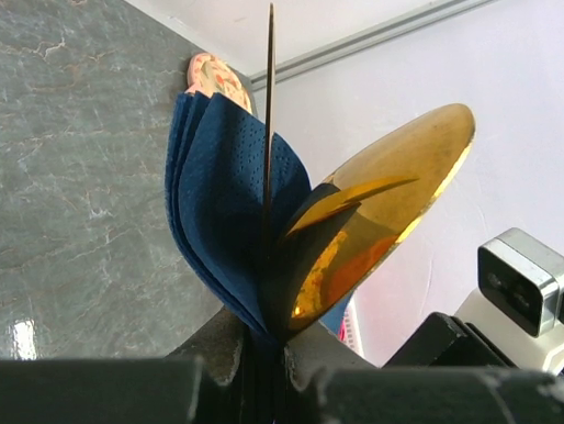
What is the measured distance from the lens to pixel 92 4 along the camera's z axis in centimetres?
52.9

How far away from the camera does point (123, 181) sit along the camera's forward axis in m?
0.508

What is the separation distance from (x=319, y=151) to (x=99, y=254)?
559 mm

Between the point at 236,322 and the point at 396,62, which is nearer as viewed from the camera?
the point at 236,322

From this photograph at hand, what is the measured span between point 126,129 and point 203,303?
0.830ft

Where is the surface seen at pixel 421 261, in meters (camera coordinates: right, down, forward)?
(0.267, 0.096, 0.823)

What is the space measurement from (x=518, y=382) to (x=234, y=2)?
2.408 ft

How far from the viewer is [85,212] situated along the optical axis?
17.54 inches

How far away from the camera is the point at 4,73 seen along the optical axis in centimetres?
39.8

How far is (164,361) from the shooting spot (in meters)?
0.035

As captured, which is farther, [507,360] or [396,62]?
[396,62]

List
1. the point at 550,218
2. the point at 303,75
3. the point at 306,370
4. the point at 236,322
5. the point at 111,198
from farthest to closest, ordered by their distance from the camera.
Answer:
1. the point at 303,75
2. the point at 550,218
3. the point at 111,198
4. the point at 236,322
5. the point at 306,370

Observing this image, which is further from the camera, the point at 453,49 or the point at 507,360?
the point at 453,49

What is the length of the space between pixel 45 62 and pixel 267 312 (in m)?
0.461

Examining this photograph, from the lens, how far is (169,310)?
0.529m

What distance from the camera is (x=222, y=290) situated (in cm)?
9.5

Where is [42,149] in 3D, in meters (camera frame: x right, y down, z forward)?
(-0.235, -0.061, 0.416)

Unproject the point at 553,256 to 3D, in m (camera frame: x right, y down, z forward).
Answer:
(0.134, 0.022, 0.212)

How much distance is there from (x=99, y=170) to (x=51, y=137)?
0.207 feet

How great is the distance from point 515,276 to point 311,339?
16.7 cm

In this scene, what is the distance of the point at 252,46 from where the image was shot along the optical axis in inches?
32.48

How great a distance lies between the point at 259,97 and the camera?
0.957 metres

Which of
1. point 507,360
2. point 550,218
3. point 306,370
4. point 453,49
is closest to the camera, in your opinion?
point 306,370
